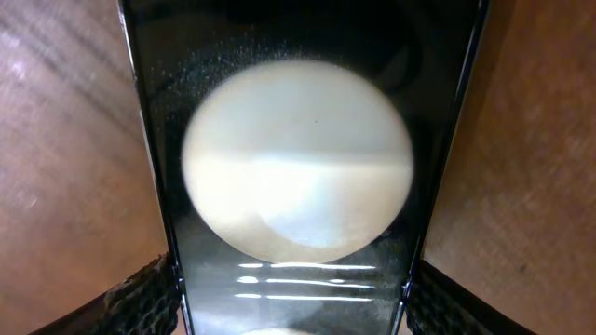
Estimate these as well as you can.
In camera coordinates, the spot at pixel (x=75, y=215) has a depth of 9.8 cm.
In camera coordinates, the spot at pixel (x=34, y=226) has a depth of 10.1 cm.
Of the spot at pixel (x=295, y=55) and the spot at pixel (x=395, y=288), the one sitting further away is the spot at pixel (x=395, y=288).
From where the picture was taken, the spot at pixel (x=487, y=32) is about 6.6 cm away.
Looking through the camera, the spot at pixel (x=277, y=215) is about 8.0 cm away.
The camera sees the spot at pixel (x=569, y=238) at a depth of 8.8 cm.
